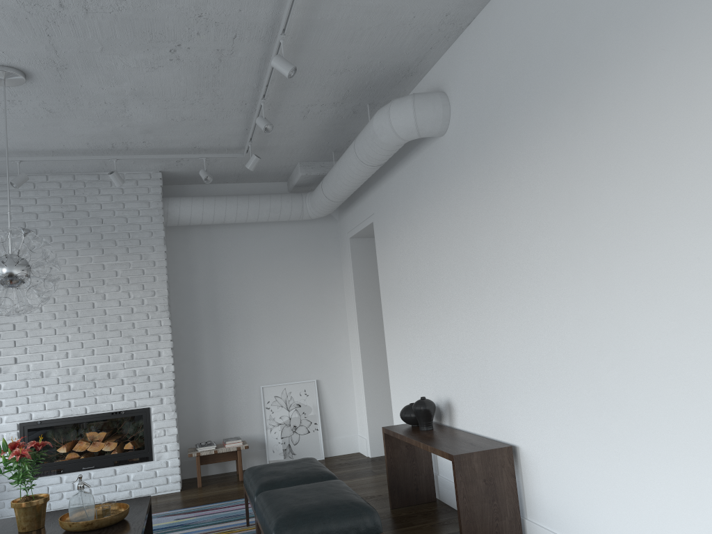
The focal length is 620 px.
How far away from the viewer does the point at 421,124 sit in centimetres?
425

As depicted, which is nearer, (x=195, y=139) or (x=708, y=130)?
(x=708, y=130)

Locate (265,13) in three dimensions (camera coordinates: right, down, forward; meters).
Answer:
(-0.52, -1.45, 3.52)

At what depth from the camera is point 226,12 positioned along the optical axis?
3469 mm

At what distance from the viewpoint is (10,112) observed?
4539mm

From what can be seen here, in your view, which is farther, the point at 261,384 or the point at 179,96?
the point at 261,384

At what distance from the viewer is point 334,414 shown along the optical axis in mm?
7111

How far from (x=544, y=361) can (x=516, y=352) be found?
11.0 inches

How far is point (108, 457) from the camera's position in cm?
590

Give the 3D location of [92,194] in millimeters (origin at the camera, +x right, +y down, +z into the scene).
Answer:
(-2633, -727, 6168)

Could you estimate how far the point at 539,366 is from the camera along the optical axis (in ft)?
11.1

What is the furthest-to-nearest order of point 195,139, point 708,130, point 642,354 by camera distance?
point 195,139 → point 642,354 → point 708,130

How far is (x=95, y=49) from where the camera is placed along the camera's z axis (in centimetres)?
374

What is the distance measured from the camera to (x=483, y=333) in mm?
3987

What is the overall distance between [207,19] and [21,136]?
2.45 meters

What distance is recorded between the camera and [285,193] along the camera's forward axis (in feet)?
22.6

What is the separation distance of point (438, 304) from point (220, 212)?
9.74 feet

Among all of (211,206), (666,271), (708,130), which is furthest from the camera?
(211,206)

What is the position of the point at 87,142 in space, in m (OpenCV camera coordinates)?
(-2.31, -1.08, 5.33)

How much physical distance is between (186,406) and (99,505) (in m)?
2.91

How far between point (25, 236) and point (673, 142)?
3522 millimetres

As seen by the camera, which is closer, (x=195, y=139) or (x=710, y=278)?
(x=710, y=278)

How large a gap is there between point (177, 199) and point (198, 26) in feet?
10.4
